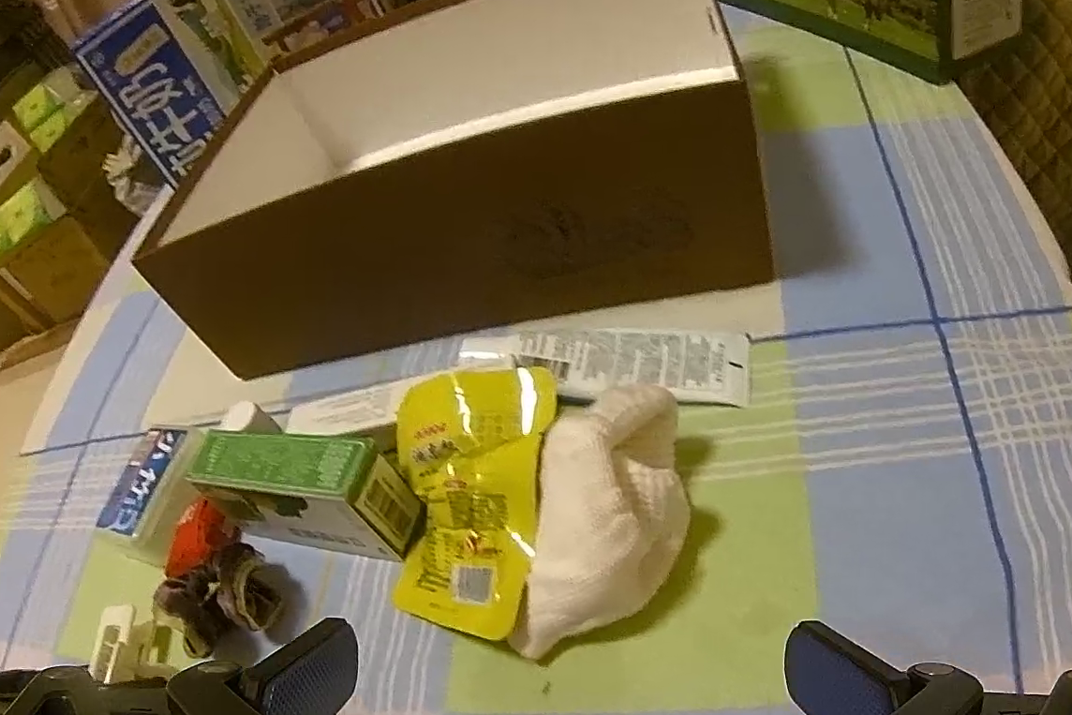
Operator: How much length does the yellow snack pack have?
Robot: 0.107 m
Operator: Roughly how far is the brown box seen at (538,143) from the yellow snack pack seen at (470,431) in the actual scene?
Robot: 0.126 m
